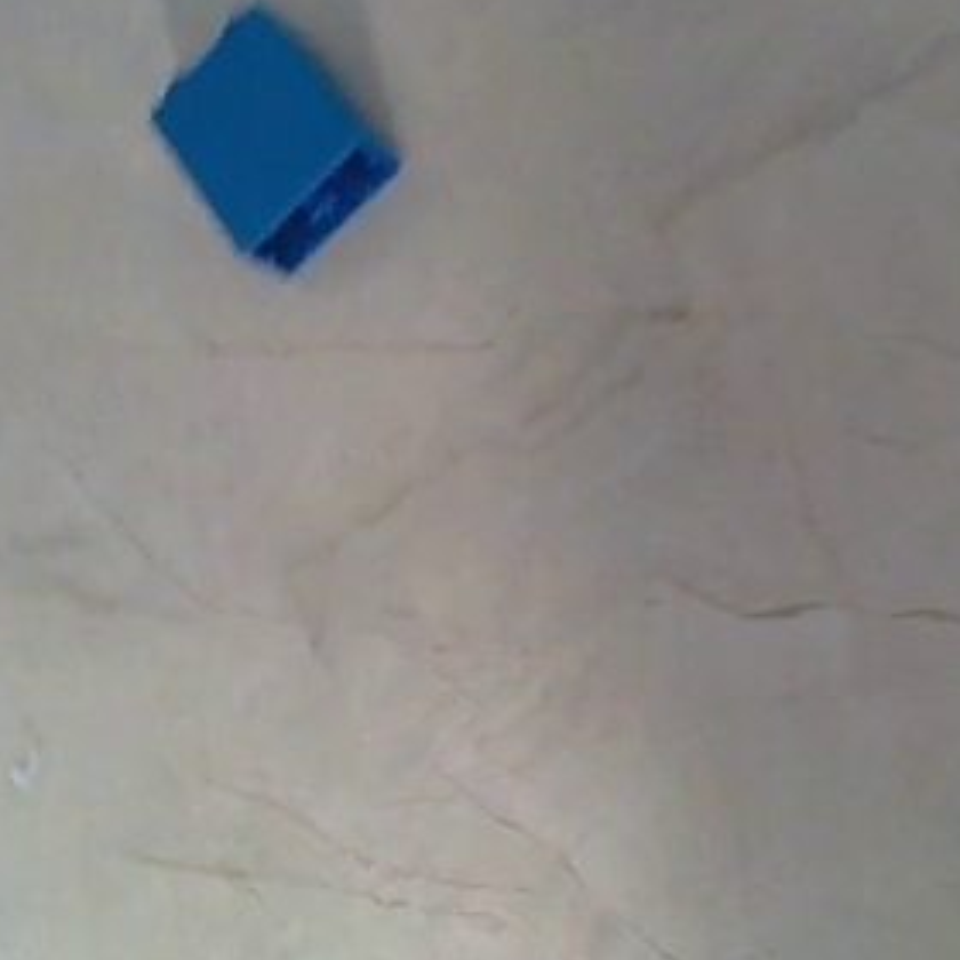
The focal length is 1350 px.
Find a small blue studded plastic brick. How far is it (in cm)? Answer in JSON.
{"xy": [276, 138], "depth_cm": 24.4}
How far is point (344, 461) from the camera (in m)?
0.251
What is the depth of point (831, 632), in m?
0.216
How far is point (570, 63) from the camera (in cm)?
24.2
